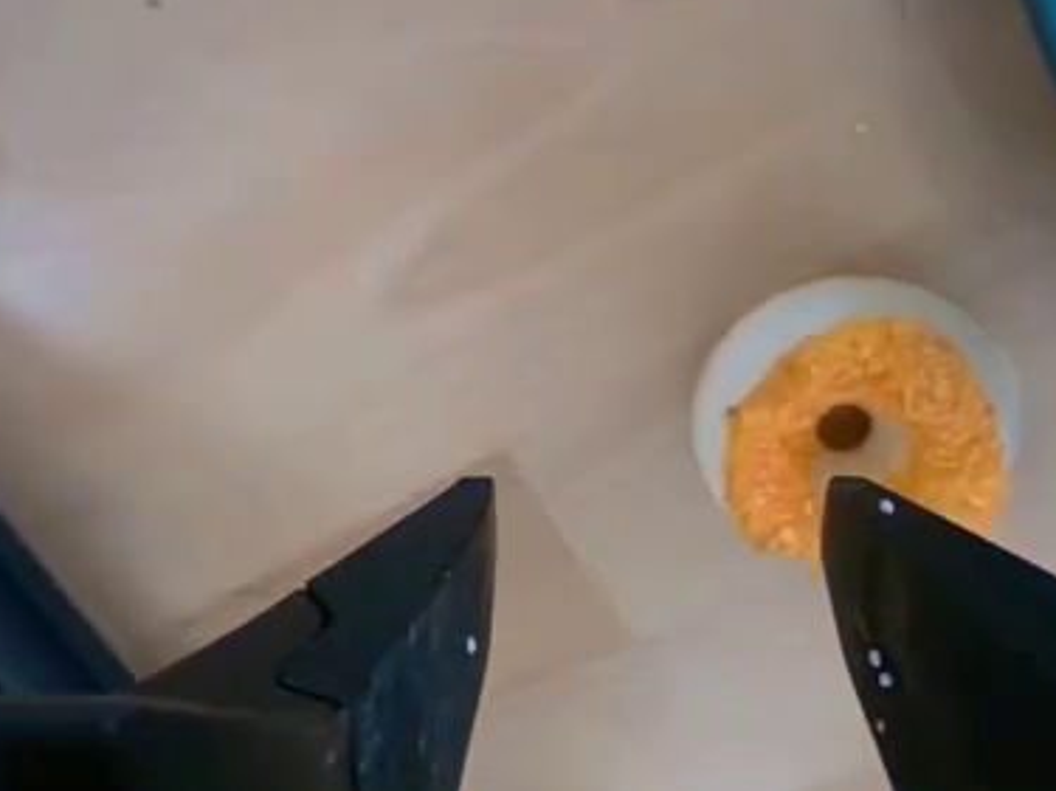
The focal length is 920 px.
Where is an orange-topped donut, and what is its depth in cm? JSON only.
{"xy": [882, 364], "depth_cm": 13.3}
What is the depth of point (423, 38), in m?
0.15
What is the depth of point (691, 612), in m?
0.18
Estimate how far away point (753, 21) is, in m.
0.14
